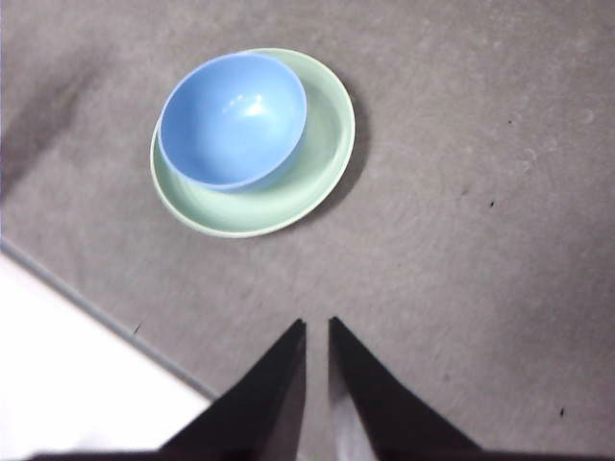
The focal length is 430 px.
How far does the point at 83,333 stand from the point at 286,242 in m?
0.205

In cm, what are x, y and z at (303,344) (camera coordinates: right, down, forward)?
(-0.3, 3.0, 11.2)

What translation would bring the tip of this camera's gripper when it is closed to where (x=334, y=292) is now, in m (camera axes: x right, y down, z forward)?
(0.016, 0.025, 0.250)

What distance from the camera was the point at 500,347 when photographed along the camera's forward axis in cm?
33.8

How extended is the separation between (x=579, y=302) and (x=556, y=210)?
3.03 inches

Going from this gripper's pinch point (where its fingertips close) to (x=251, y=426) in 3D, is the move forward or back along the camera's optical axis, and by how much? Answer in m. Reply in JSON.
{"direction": "back", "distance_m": 0.051}

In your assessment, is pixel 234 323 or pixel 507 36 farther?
pixel 507 36

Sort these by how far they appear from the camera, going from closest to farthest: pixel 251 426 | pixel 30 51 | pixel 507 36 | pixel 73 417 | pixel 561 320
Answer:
pixel 251 426, pixel 561 320, pixel 73 417, pixel 507 36, pixel 30 51

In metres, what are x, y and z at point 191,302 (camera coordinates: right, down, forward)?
(-0.112, 0.066, 0.394)

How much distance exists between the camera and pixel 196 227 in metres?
0.398

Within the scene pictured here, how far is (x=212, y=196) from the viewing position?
1.383ft

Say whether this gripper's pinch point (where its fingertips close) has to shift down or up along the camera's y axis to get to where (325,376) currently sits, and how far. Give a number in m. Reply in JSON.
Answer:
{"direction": "down", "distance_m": 0.090}

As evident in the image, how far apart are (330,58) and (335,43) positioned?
1.9cm

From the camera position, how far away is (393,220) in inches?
15.20

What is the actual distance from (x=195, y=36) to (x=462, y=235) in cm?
37.4

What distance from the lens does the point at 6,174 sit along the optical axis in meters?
0.481

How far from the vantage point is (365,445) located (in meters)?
0.074

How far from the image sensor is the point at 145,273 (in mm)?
411

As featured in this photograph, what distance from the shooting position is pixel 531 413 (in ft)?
1.047

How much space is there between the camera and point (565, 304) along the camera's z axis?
0.340 metres

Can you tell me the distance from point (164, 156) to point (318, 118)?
147mm

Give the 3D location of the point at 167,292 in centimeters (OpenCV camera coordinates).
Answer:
(-13.6, 5.8, 40.1)

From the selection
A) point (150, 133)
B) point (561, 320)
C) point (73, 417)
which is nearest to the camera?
point (561, 320)

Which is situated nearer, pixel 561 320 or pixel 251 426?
pixel 251 426

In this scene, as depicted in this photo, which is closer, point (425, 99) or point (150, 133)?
point (425, 99)

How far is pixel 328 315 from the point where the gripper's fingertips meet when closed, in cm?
24.9
